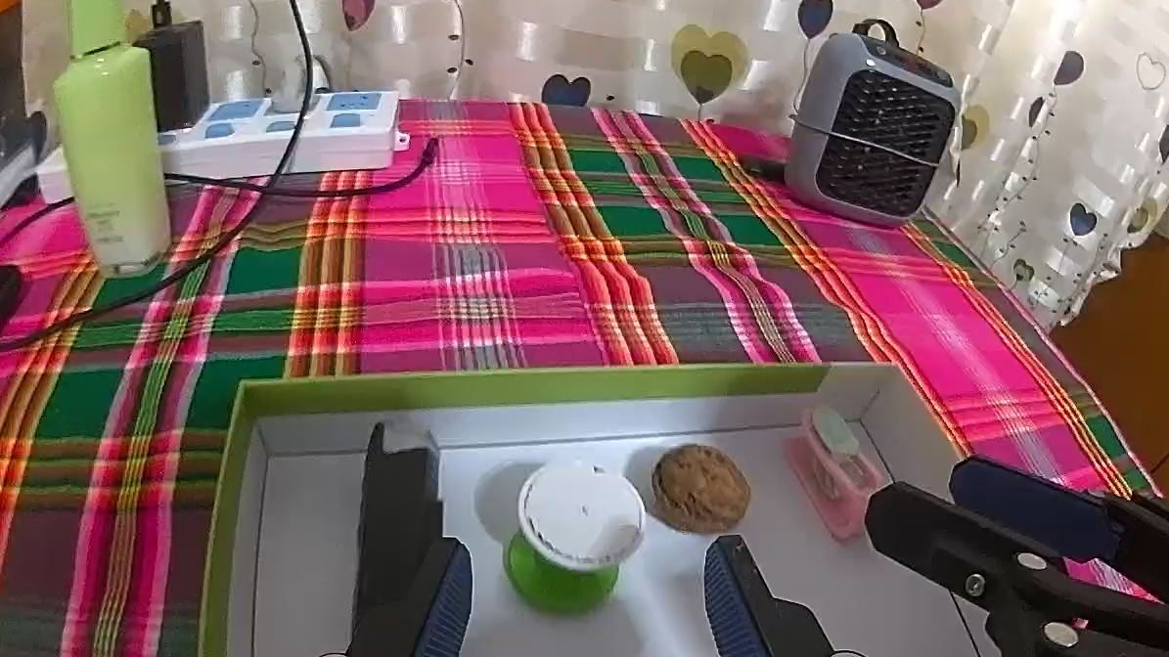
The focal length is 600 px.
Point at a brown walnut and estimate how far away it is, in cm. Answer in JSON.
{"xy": [700, 488], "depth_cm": 17.7}
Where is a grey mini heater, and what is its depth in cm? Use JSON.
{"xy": [872, 136], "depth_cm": 34.4}
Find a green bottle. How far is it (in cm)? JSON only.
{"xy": [111, 126], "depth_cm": 17.8}
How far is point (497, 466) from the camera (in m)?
0.197
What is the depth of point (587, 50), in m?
0.439
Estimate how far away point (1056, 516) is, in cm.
13.1
